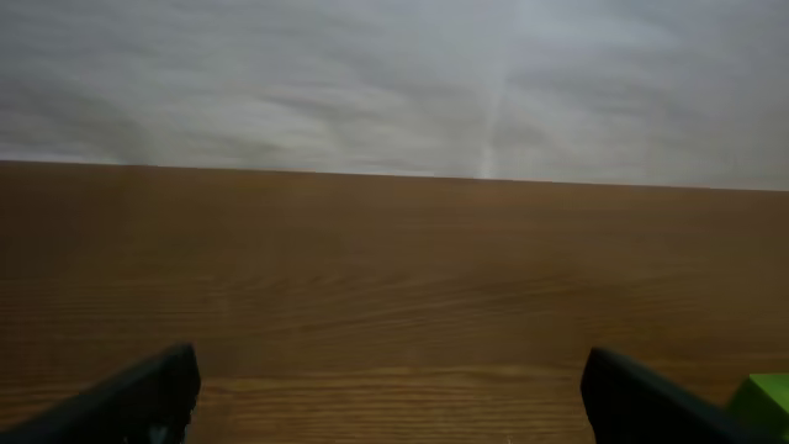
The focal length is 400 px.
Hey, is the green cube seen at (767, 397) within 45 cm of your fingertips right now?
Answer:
yes
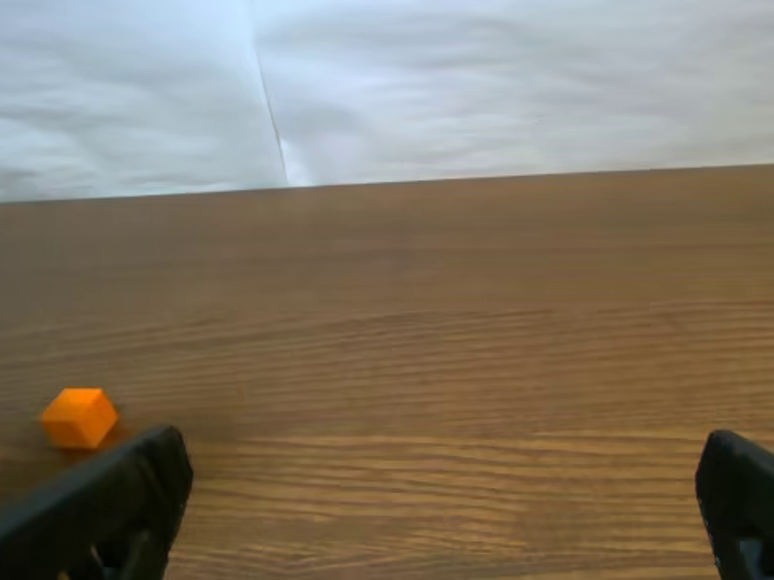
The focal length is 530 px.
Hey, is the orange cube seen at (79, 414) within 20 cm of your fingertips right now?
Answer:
no
